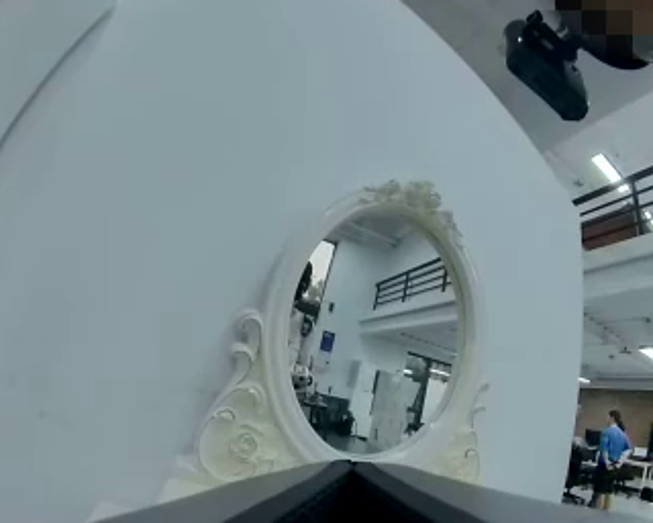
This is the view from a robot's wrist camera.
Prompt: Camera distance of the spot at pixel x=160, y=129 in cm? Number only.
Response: 63.7

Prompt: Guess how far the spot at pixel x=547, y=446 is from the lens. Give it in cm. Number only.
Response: 74.9

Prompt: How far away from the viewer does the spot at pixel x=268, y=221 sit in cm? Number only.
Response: 64.9

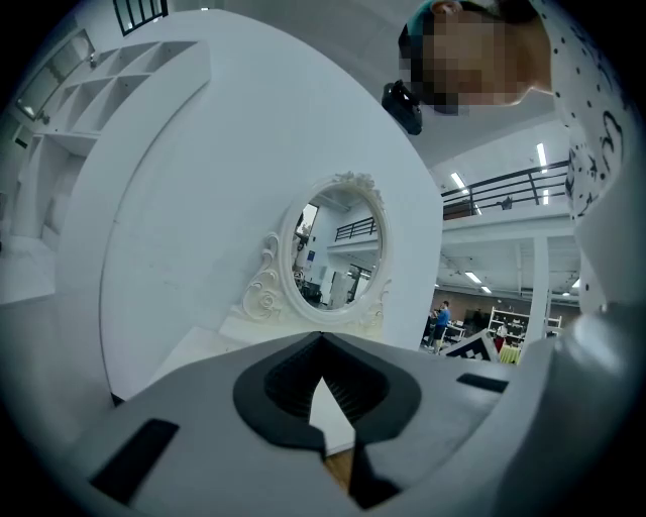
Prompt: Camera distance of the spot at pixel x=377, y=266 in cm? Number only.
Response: 74.9

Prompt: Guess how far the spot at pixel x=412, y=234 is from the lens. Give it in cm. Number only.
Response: 86.1

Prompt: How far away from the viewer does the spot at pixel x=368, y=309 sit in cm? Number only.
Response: 69.2

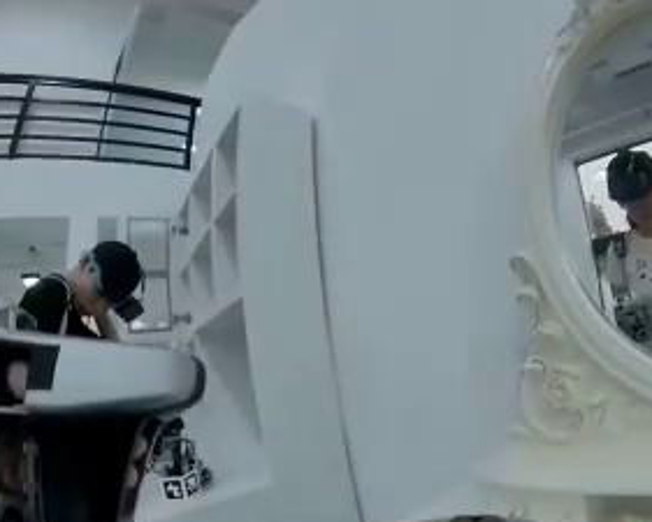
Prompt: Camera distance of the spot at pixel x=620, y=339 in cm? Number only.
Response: 34.7

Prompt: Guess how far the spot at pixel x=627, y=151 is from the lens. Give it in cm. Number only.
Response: 39.2

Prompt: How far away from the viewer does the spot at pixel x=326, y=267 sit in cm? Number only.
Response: 112.8

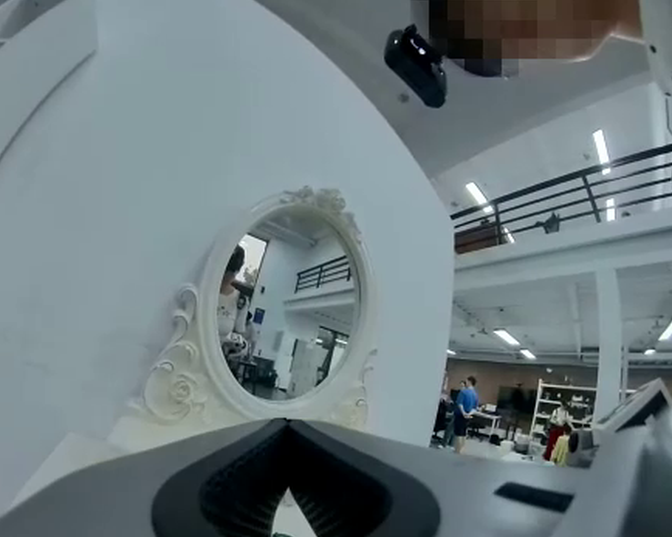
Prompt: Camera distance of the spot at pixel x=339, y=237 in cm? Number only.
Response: 79.1

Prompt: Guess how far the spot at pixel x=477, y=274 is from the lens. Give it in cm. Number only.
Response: 311.3

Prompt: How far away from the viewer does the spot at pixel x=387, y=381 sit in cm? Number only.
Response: 79.3

